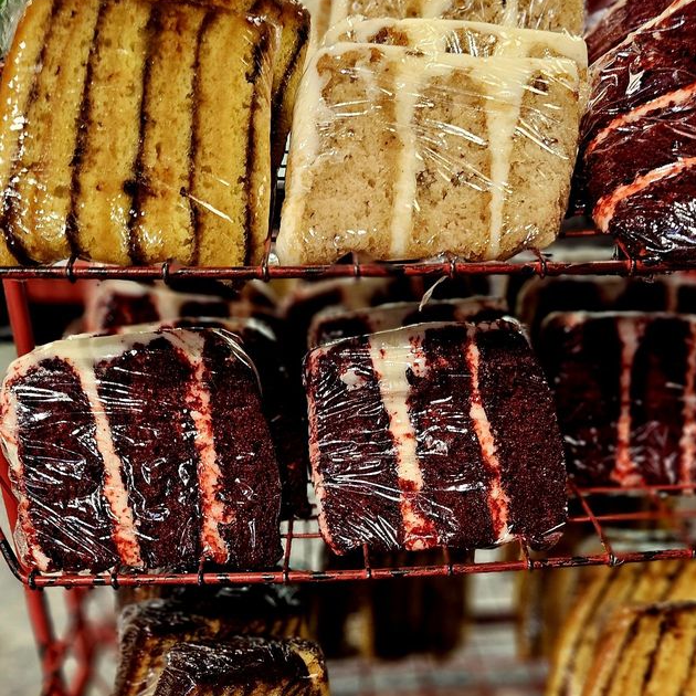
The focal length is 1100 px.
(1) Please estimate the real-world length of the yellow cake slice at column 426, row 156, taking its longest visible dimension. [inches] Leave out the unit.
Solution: 3.8
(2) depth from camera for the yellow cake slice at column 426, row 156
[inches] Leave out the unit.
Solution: 14.4
